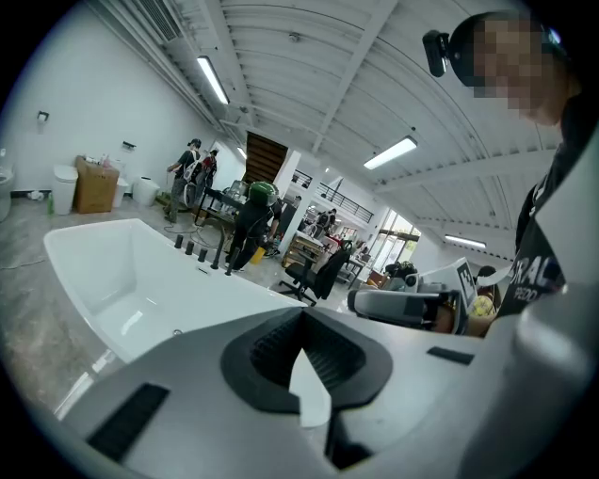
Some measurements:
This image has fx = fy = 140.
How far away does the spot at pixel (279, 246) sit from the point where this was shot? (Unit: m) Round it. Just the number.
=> 3.28
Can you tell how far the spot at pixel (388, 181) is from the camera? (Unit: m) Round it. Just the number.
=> 2.70
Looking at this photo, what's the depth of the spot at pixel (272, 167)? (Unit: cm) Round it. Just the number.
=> 379
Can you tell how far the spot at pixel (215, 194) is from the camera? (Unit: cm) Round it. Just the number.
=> 252
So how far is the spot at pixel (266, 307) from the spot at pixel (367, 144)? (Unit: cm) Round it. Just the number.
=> 272
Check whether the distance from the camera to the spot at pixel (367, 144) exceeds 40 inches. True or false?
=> True.
